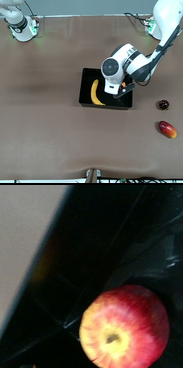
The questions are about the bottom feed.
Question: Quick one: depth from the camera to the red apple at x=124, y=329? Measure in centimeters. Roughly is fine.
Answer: approx. 21 cm

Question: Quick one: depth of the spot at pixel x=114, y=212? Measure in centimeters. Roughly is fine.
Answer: approx. 23 cm

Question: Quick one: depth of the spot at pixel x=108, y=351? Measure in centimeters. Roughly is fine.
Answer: approx. 22 cm

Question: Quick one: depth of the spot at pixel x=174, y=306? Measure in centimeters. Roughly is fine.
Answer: approx. 25 cm

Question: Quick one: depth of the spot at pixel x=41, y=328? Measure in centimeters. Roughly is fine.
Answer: approx. 27 cm

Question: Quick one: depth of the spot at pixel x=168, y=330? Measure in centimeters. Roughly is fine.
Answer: approx. 23 cm

